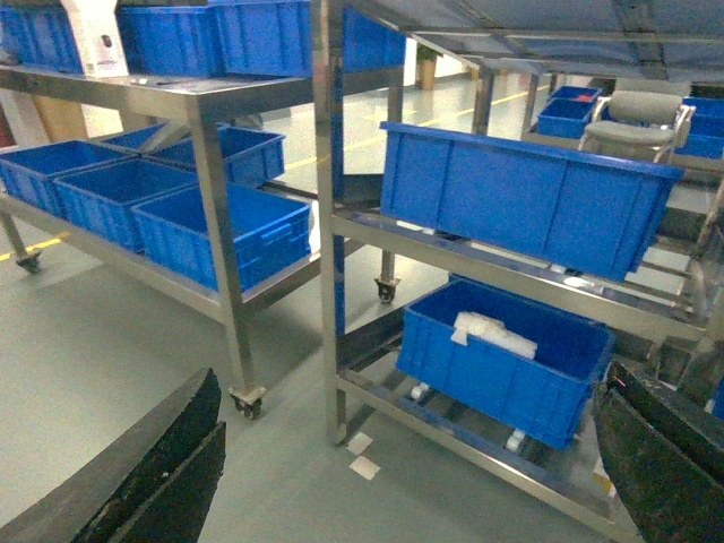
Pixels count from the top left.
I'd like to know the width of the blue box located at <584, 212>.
17 centimeters
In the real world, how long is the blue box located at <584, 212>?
46 centimeters
